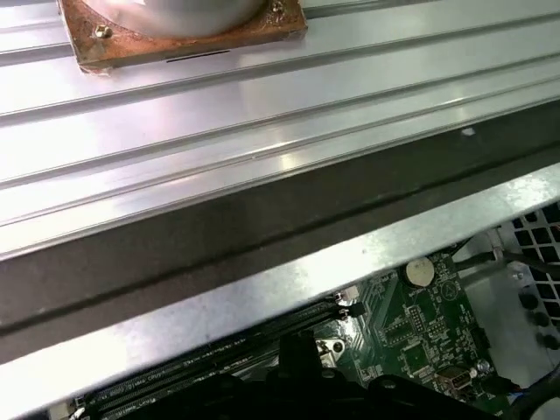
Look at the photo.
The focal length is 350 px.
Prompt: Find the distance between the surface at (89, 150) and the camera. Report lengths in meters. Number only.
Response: 0.212

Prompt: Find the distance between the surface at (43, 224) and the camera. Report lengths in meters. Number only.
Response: 0.198

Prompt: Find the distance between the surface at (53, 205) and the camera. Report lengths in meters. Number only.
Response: 0.202

